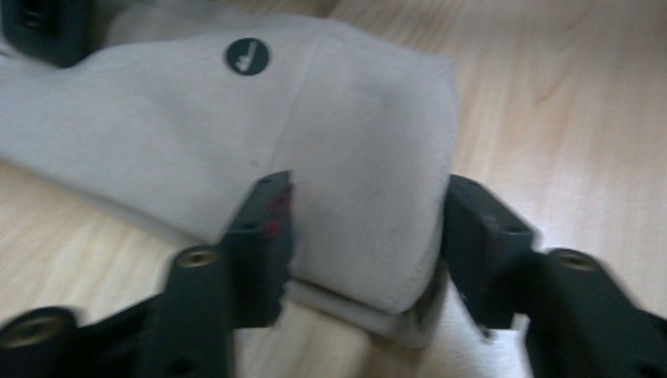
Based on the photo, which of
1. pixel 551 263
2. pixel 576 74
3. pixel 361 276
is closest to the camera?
pixel 551 263

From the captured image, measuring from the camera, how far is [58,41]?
12.3 centimetres

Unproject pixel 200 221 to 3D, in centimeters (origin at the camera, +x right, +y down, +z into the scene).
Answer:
(-3.9, 0.9, 10.0)

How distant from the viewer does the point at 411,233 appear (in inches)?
3.52

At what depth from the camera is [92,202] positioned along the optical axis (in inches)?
4.56

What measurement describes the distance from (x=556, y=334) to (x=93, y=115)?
0.463 ft

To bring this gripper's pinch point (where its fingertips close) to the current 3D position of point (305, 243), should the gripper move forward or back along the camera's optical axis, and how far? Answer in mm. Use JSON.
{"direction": "back", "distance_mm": 19}

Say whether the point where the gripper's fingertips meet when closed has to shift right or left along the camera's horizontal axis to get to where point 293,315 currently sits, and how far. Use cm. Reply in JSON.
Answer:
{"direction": "left", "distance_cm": 2.2}

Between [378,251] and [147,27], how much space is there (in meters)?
0.141

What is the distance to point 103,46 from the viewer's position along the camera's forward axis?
0.144 meters

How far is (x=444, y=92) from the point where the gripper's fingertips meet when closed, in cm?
4.8

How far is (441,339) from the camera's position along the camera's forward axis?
100 mm

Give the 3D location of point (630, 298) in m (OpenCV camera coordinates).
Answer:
(0.050, 0.018, 0.057)

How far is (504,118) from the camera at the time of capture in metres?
0.133

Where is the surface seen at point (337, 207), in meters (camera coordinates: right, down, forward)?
(0.001, 0.005, 0.097)

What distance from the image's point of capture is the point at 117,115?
0.114 metres

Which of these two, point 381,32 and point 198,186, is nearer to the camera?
point 198,186

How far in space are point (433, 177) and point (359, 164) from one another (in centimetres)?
2.1

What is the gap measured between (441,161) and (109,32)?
148 millimetres

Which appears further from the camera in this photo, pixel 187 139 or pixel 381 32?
pixel 381 32

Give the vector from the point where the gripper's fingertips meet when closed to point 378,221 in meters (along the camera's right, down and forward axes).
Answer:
(0.003, 0.001, -0.020)

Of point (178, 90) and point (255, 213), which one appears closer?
point (255, 213)

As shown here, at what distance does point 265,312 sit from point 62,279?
0.279 feet

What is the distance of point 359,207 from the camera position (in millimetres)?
96

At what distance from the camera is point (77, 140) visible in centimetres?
11.1

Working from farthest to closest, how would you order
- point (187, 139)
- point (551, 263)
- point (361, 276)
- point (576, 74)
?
point (576, 74) > point (187, 139) > point (361, 276) > point (551, 263)

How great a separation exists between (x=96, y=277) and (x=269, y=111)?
0.260ft
